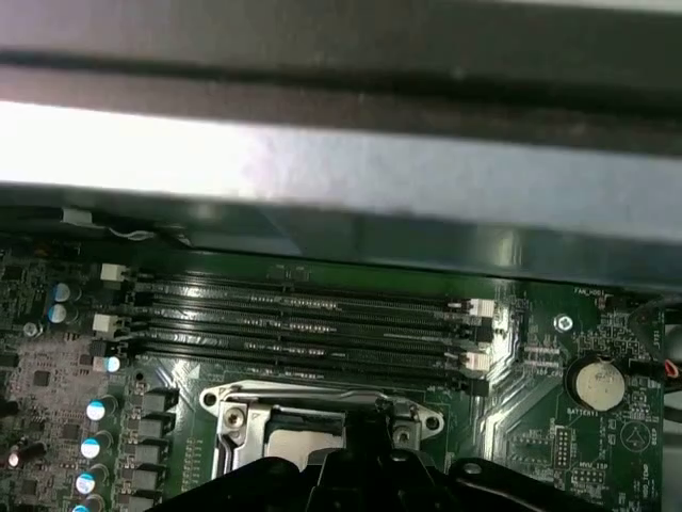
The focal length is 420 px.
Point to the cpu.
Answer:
(304, 432)

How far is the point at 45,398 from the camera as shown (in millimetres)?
182

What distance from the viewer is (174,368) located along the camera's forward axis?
18.2 cm

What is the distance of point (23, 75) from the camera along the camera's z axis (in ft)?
0.116

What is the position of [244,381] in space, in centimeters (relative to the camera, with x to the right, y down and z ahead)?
(-4.1, 5.1, 18.1)

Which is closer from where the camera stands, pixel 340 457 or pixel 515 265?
pixel 340 457

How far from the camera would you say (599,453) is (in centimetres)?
17.5

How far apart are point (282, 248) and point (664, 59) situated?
15.6 cm

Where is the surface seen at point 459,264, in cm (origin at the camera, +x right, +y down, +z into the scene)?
(5.0, 0.1, 17.4)

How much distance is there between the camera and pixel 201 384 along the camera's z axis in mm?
181

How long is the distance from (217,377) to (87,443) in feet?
0.189

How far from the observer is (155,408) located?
0.572 feet

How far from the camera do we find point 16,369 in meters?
0.184

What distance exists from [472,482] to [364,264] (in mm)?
100

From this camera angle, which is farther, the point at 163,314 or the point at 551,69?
the point at 163,314

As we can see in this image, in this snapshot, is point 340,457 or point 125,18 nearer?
point 125,18

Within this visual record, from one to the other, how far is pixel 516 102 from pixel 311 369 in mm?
159

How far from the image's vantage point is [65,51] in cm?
3.5
